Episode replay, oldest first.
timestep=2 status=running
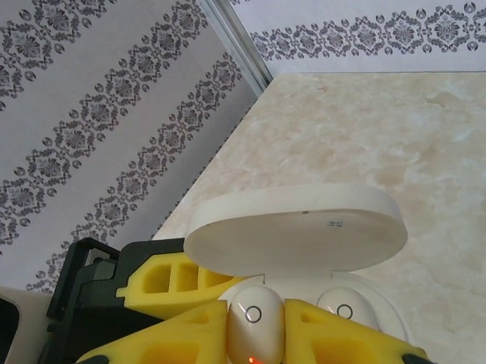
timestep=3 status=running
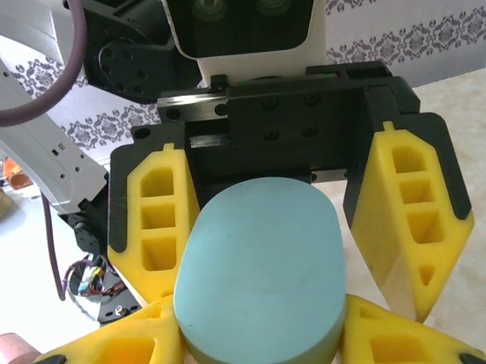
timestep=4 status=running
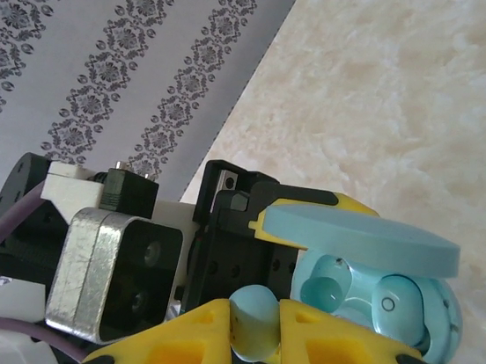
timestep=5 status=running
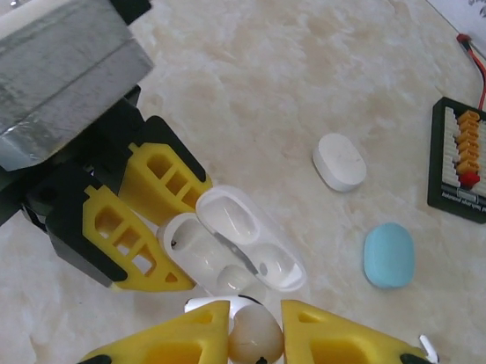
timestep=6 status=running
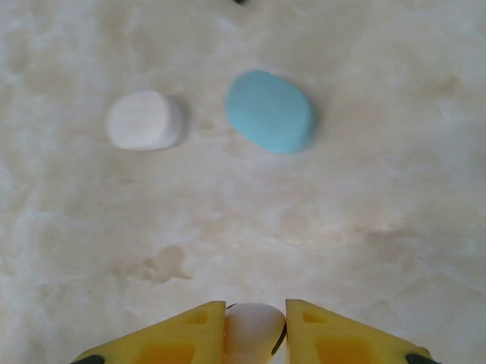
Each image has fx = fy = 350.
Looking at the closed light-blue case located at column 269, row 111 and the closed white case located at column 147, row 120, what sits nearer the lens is the closed light-blue case.
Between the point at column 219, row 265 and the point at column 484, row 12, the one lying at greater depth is the point at column 219, row 265.
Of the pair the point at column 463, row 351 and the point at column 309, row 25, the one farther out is the point at column 309, row 25.
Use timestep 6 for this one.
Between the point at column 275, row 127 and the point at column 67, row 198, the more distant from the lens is the point at column 67, row 198.
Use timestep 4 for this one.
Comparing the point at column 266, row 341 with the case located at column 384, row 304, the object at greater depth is the case located at column 384, row 304.
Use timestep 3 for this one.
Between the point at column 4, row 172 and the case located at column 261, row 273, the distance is 90.2 cm.
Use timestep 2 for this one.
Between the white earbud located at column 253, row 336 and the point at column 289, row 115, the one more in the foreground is the white earbud located at column 253, row 336.
